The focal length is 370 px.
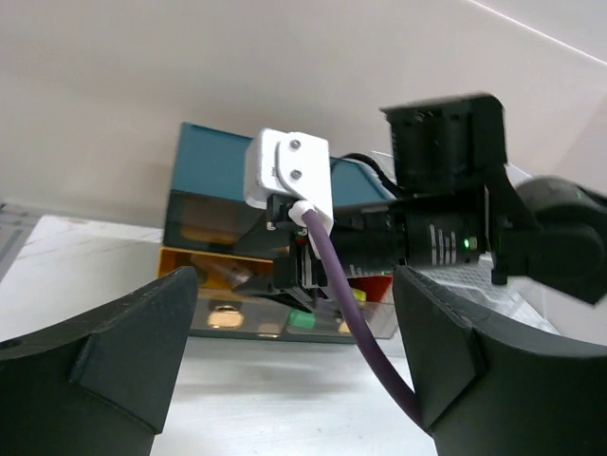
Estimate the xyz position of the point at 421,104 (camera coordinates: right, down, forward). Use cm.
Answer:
(7.3, -8.2, 23.5)

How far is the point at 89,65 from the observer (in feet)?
1.891

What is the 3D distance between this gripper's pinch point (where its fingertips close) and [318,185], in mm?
69

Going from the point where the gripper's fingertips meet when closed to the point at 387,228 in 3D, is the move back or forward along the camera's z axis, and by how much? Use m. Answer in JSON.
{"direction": "forward", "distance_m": 0.108}

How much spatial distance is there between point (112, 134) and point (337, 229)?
1.790 ft

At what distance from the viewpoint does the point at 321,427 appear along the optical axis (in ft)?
1.565

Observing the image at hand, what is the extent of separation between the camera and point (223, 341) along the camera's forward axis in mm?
540

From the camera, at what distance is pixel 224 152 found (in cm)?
53.0

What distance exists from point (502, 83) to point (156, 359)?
856mm

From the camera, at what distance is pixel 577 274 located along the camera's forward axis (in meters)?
0.218

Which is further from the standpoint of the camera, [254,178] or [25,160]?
[25,160]

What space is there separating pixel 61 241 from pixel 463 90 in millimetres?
796

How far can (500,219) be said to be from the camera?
230 millimetres

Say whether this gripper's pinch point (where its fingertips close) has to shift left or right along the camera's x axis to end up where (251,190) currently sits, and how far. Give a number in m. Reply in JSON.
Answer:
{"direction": "left", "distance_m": 0.023}

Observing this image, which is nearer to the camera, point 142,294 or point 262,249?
point 142,294

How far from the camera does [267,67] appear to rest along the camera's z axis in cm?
63.9

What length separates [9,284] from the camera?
51.0 cm

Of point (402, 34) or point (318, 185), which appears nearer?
point (318, 185)

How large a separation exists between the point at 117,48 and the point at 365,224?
1.765 ft

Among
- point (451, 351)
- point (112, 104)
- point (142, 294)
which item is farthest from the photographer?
point (112, 104)

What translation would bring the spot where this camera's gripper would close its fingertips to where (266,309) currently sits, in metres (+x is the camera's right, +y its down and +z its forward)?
(-0.049, 0.089, 0.366)

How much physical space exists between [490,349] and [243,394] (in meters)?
0.467

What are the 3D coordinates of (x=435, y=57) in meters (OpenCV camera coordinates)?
(0.244, -0.331, 0.694)

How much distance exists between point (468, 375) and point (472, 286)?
1.975ft

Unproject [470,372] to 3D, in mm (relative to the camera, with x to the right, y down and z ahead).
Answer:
(35, 29, 78)

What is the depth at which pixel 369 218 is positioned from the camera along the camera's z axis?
26.2 centimetres

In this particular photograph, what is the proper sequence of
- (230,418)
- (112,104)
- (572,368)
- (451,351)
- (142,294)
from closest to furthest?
1. (572,368)
2. (451,351)
3. (142,294)
4. (230,418)
5. (112,104)
